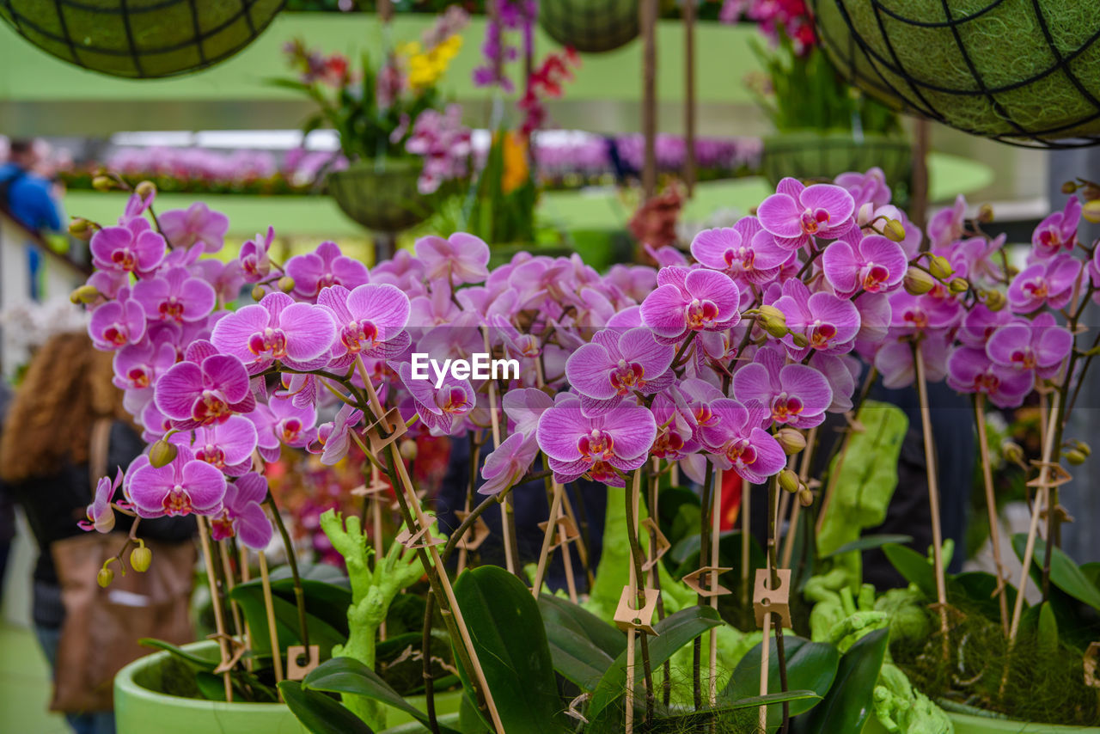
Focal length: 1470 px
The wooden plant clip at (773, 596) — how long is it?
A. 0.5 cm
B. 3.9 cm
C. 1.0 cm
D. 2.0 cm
B.
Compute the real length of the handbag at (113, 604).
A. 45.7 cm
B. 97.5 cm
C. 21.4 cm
A.
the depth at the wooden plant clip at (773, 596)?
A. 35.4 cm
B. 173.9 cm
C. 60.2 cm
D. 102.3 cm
D.
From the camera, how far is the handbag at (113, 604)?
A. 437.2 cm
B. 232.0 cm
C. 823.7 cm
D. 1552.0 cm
B.
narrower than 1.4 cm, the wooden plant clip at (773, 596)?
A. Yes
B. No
B.
